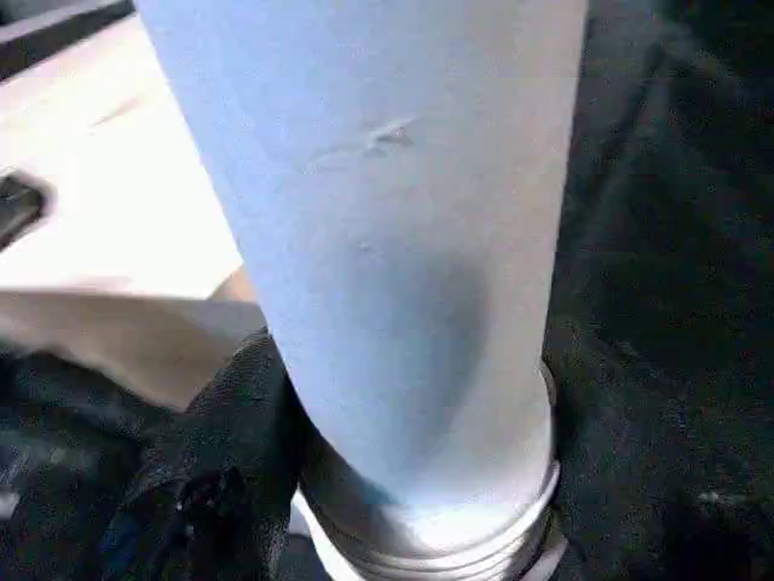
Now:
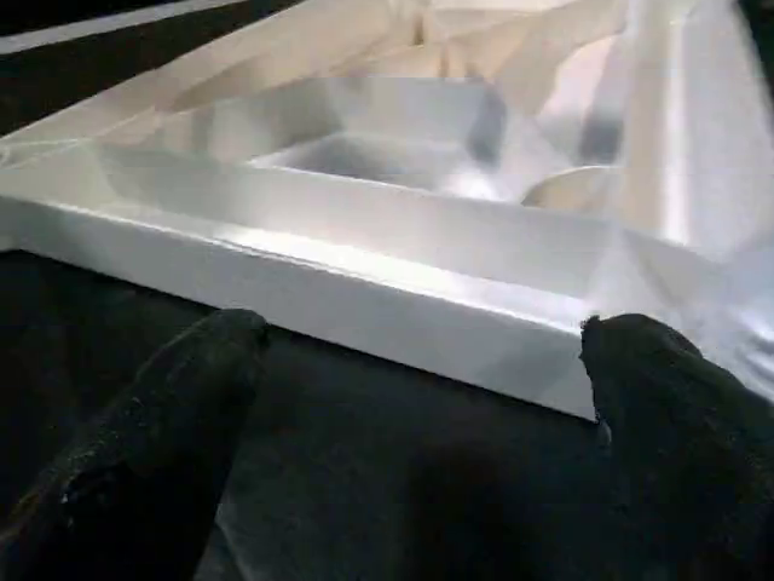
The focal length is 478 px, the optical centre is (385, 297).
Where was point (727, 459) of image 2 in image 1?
on the gripper
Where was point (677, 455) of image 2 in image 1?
on the gripper
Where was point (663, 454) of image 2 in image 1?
on the gripper
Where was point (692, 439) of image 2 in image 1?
on the gripper
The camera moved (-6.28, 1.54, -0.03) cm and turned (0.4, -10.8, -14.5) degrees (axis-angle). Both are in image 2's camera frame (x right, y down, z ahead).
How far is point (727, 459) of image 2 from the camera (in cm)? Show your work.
Match in image 1: it moves with the camera, so can't triangulate
Estimated depth ≈ 6.2 cm
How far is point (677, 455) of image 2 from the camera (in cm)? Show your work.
Match in image 1: it moves with the camera, so can't triangulate
Estimated depth ≈ 7.0 cm
